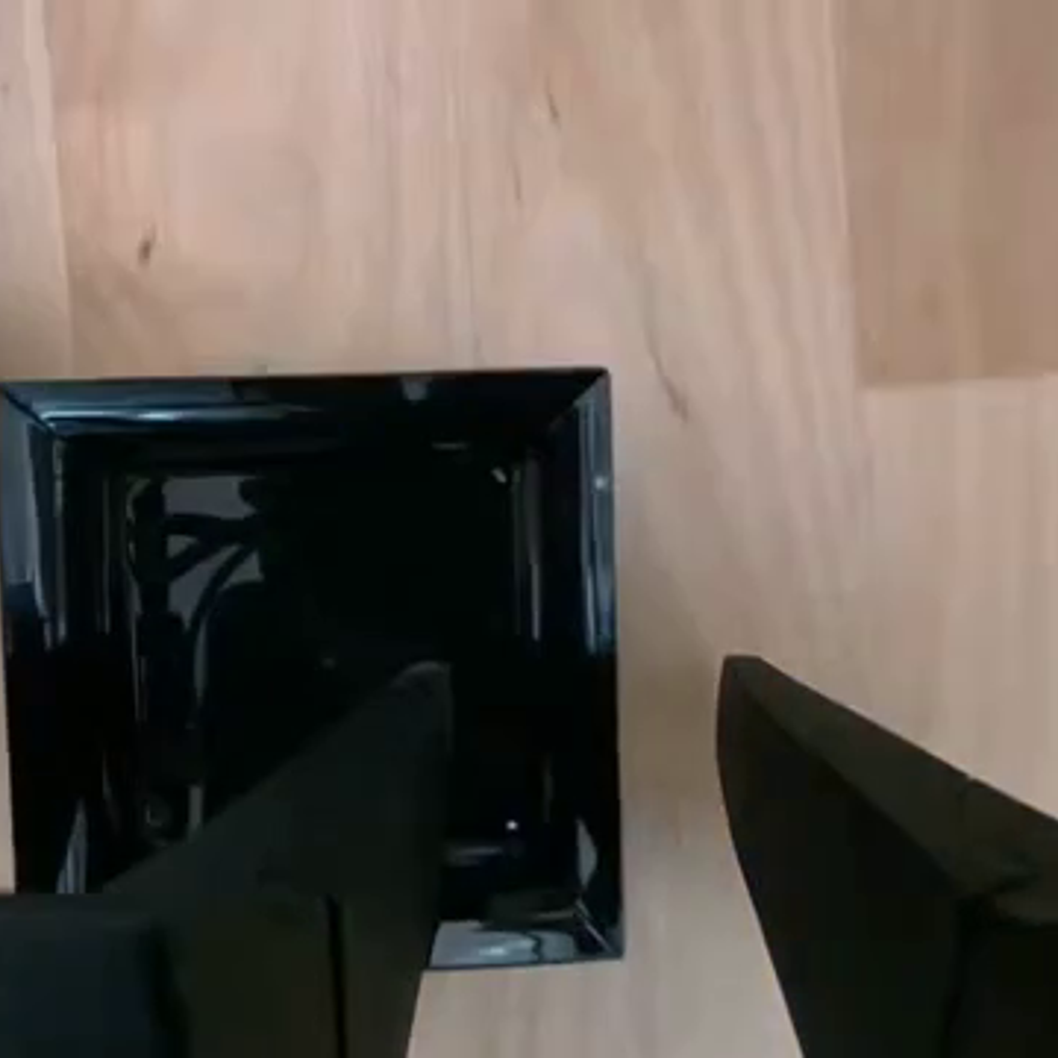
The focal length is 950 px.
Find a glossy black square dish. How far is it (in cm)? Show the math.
Location: (280, 539)
Opposite edges: (6, 679), (612, 666)
Size in pixels = √((612 − 6)² + (679 − 666)²) = 606 px
Physical size ≈ 6.3 cm
Depth = focal length × physical size / size in pixels = 950 × 6.3 / 606 = 9.9 cm
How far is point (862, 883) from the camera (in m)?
0.071
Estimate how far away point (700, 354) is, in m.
0.113
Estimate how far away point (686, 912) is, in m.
0.114
